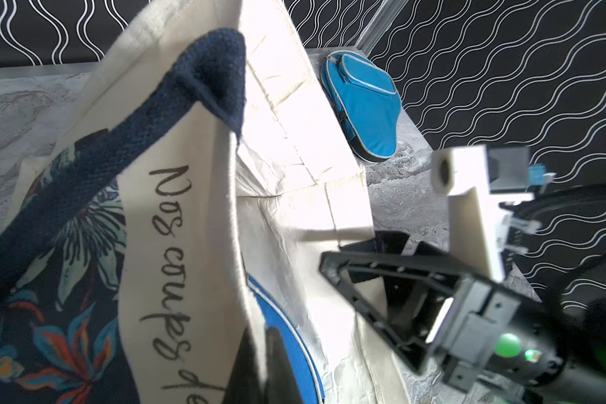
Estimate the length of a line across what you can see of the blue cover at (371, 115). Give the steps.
Real size ≈ 25.0 cm
Opposite edges: (342, 50), (390, 156)
Size in the image = sqrt((390 - 342)^2 + (156 - 50)^2) = 116 px
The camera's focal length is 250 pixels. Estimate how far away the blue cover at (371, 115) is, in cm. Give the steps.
Depth = focal length * real size / size in the image = 250 * 25.0 / 116 = 53.9 cm
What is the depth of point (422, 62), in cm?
63.1
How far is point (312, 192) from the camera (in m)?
0.244
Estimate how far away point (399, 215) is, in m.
0.473
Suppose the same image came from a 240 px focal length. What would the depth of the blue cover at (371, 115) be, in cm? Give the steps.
Depth = focal length * real size / size in the image = 240 * 25.0 / 116 = 51.7 cm
